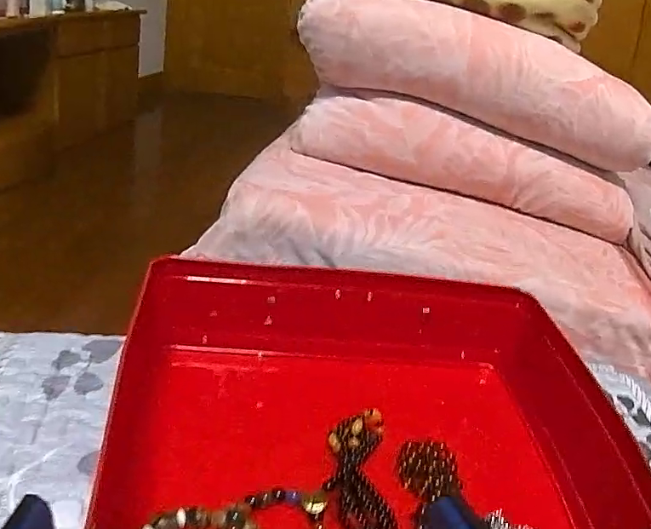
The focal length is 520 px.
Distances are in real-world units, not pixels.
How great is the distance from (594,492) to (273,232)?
1.752 feet

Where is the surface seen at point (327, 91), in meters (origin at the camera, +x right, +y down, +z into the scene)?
(0.011, -0.316, 0.920)

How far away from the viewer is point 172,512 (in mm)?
205

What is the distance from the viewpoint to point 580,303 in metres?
0.68

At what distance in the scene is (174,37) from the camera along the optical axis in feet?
11.68

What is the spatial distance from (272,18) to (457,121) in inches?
118.46

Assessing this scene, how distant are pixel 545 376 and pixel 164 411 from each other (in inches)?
9.26

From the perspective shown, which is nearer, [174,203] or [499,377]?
[499,377]

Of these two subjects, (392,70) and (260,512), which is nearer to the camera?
(260,512)

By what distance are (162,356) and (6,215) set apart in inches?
59.88

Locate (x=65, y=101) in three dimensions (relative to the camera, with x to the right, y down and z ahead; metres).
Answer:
(-1.045, -0.723, 1.925)

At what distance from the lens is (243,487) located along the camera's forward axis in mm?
239

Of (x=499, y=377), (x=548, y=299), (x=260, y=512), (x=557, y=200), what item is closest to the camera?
(x=260, y=512)

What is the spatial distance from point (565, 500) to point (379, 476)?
0.389 feet

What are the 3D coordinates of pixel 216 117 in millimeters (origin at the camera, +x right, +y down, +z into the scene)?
(-601, -863, 2915)

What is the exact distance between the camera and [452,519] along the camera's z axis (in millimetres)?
97

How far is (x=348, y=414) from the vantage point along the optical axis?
0.984 feet

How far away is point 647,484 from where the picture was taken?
0.20 meters

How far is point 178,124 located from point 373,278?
2584mm

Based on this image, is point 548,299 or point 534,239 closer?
point 548,299

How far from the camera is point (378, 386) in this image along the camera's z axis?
328mm

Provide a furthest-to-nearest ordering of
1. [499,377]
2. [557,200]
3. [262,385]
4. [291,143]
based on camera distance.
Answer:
[291,143], [557,200], [499,377], [262,385]

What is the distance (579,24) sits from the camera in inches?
31.84
